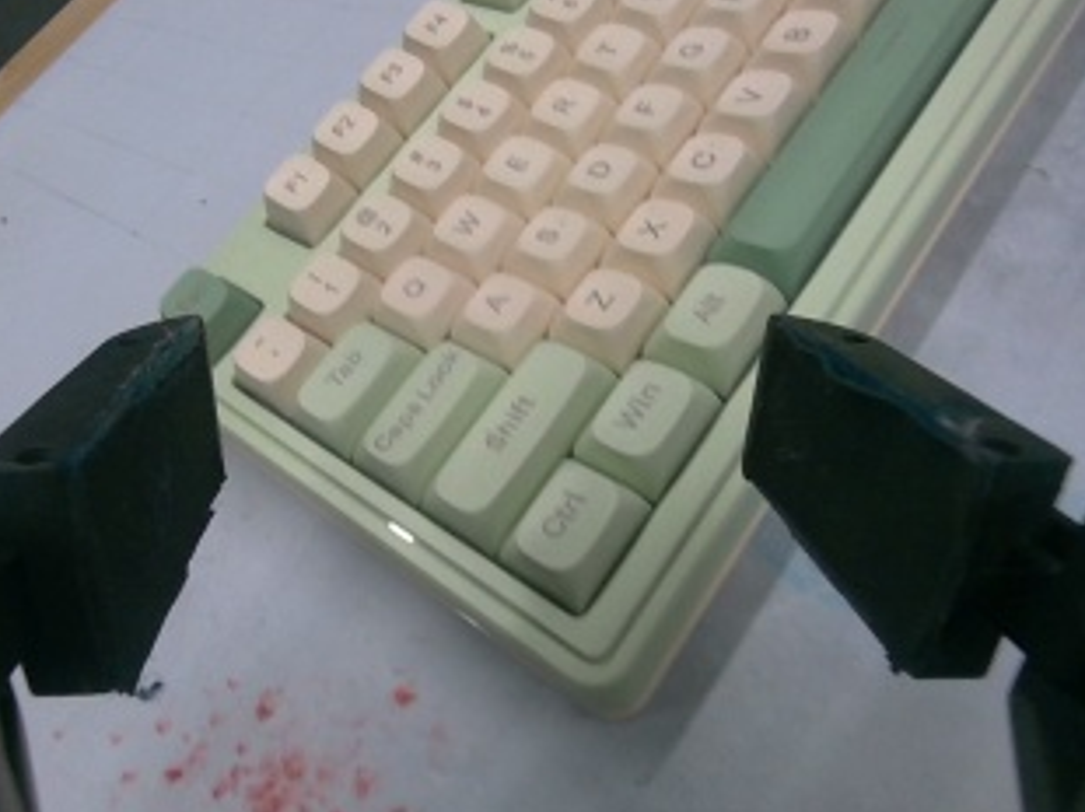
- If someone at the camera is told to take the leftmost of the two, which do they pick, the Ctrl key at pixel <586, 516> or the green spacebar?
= the Ctrl key
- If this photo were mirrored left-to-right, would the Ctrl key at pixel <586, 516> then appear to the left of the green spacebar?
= no
